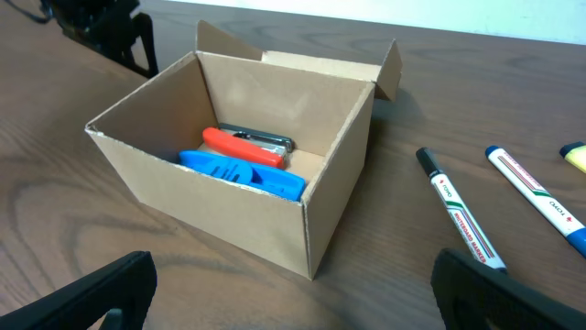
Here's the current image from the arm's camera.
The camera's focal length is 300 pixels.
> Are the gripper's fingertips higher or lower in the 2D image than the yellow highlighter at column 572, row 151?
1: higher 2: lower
2
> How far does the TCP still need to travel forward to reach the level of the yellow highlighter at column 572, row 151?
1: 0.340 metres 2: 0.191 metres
2
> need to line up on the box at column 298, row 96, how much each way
0.006 metres right and 0.012 metres up.
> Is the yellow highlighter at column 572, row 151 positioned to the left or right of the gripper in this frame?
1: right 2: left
1
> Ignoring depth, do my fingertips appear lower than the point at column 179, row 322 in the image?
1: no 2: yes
1
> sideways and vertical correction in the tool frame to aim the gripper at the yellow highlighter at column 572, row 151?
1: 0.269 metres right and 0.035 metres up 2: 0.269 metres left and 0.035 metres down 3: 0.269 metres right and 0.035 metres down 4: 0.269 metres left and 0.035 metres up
3
